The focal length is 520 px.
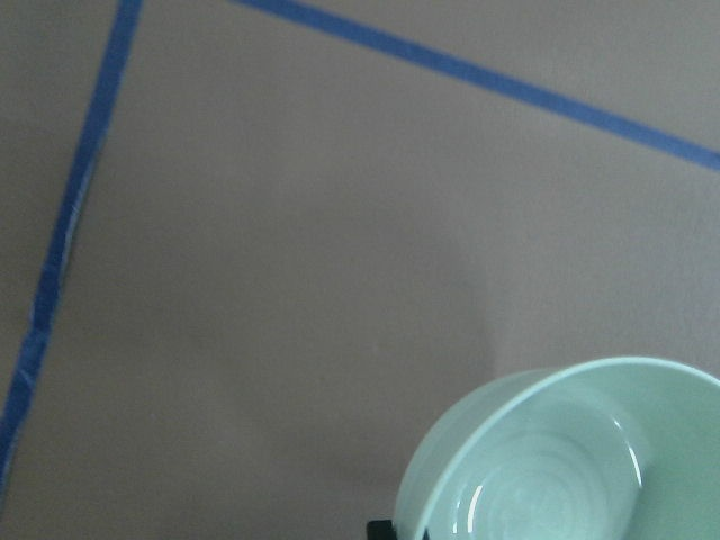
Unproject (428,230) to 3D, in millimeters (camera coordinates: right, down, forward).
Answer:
(34, -22, 265)

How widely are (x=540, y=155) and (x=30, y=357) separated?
0.26 m

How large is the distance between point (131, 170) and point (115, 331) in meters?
0.07

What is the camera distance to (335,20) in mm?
260

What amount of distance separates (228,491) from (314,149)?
167 millimetres

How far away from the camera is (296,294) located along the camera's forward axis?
252 mm

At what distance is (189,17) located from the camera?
0.24m

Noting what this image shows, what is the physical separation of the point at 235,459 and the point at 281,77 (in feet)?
0.60

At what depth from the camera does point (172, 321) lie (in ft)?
0.79

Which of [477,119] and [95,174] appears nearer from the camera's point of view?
[95,174]

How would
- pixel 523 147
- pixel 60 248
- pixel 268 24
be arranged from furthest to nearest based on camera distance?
pixel 523 147, pixel 268 24, pixel 60 248

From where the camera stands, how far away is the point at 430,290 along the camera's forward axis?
26.3cm

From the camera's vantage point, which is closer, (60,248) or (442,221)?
(60,248)

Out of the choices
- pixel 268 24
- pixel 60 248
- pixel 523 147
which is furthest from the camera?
pixel 523 147

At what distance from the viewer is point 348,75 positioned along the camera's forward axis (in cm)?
26.1

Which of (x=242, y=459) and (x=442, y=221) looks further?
(x=442, y=221)

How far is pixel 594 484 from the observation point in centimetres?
20.2

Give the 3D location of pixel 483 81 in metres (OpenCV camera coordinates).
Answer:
(0.064, -0.100, 0.273)

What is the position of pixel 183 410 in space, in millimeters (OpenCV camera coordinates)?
(-81, 63, 240)

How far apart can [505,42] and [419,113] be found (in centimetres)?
6.3

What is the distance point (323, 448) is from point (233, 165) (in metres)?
0.14

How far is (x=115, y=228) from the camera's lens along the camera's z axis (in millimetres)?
235

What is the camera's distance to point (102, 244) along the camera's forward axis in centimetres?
23.3
